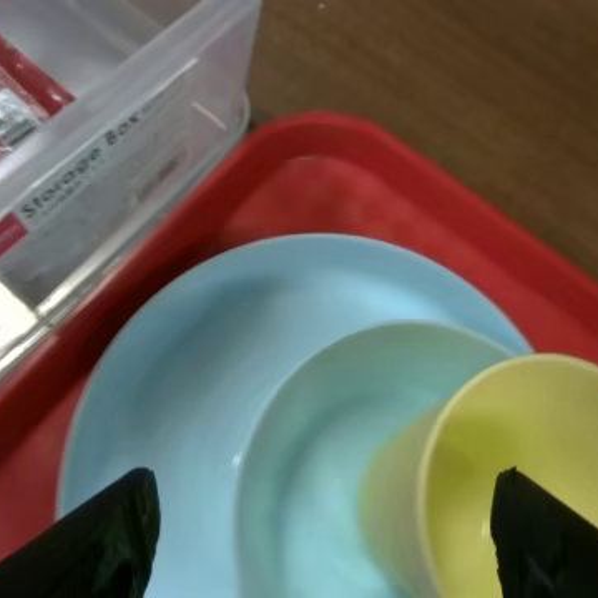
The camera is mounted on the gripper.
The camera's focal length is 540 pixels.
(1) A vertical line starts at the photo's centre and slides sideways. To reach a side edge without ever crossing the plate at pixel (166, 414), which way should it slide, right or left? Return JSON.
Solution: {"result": "right"}
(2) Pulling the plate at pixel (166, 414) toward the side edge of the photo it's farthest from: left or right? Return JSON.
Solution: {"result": "right"}
